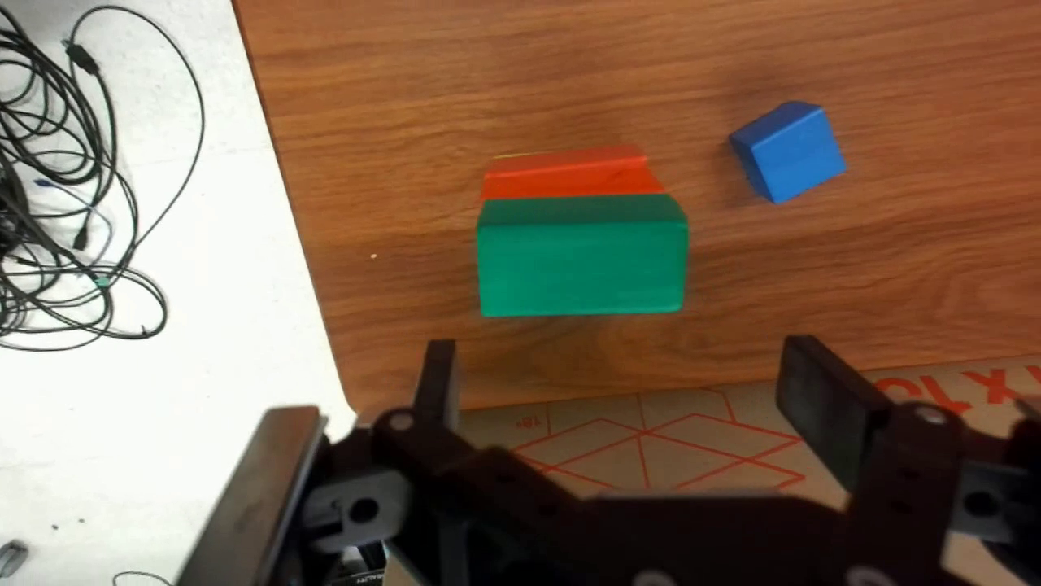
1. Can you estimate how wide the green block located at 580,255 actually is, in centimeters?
Roughly 3.7 cm
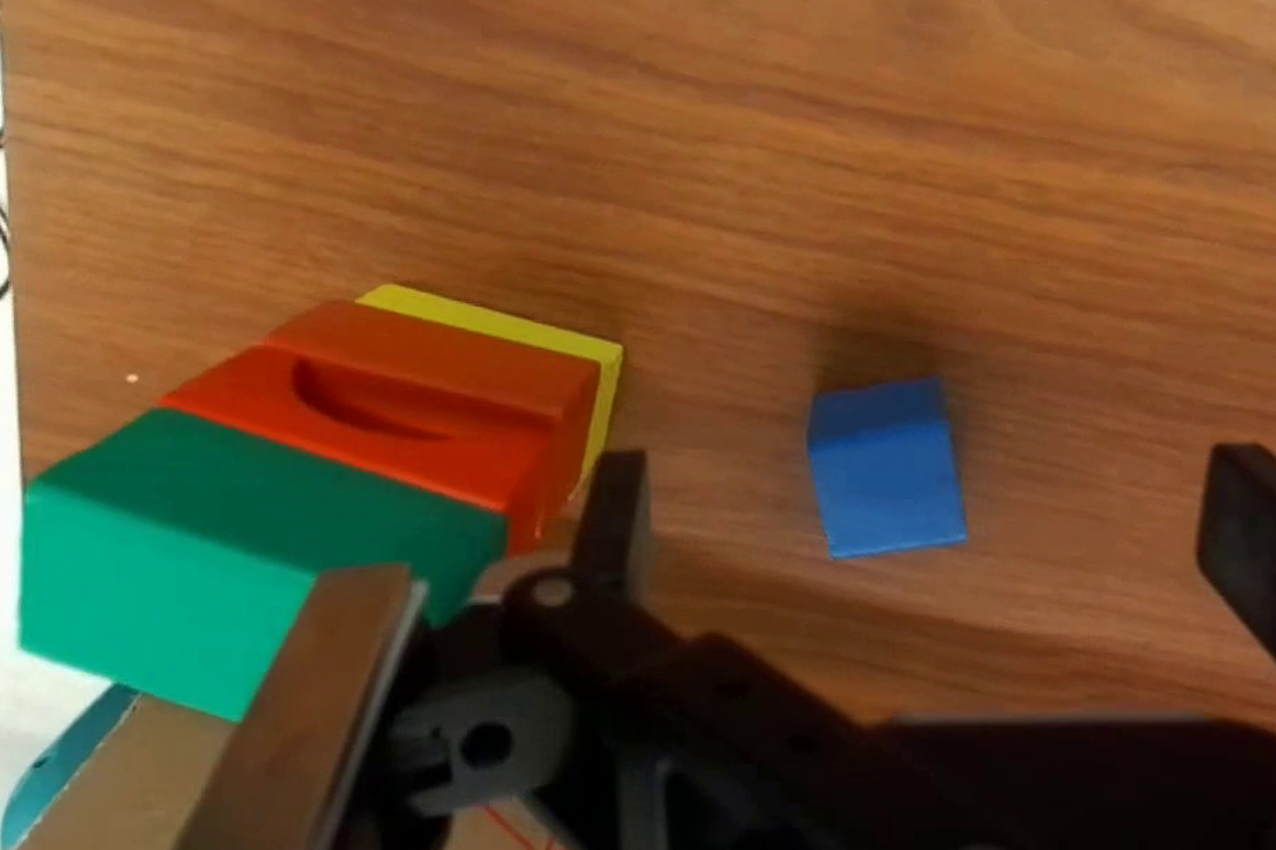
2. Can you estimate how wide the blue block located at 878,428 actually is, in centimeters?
Roughly 3.0 cm
